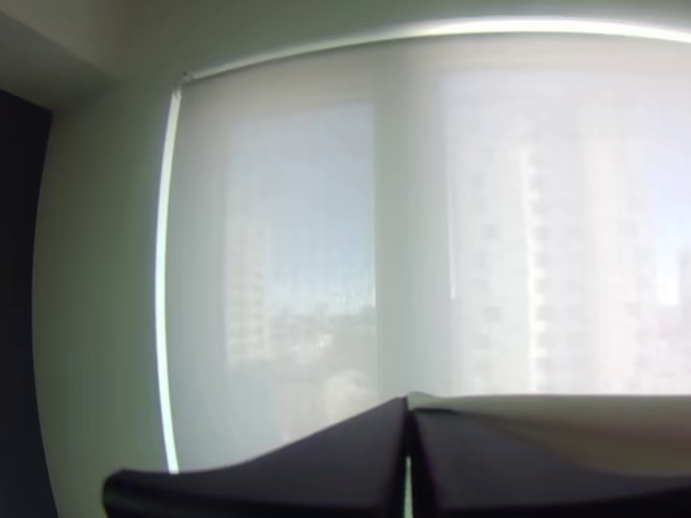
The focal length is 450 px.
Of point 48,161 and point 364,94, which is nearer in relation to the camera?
point 364,94

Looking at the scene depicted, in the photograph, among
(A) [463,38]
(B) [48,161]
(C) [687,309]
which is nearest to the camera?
(C) [687,309]

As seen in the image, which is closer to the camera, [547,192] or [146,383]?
[547,192]

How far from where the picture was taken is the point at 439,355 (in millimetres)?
769

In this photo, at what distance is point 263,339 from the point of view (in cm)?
87.2

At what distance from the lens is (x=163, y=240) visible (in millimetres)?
973

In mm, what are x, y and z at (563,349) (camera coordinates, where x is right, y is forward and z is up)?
(376, 703, -156)

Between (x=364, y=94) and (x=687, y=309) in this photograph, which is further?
(x=364, y=94)

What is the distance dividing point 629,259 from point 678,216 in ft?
0.45

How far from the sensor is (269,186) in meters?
0.90

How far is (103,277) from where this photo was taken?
1017 mm

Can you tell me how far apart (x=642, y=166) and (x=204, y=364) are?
96.0cm

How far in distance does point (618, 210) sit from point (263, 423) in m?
0.80

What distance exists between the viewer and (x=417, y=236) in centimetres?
80.3

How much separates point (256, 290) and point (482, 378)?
0.47 meters

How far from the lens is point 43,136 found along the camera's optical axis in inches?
44.66

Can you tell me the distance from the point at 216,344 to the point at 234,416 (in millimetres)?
153

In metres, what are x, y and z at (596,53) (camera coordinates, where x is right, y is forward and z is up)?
(0.480, 0.722, 0.423)

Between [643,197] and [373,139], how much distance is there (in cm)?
52.2

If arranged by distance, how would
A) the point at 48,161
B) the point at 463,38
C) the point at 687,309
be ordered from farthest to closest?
1. the point at 48,161
2. the point at 463,38
3. the point at 687,309

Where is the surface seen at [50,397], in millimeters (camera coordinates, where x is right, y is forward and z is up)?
(-887, 1065, -378)

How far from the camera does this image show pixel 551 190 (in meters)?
0.73

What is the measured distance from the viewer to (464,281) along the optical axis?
2.525 feet
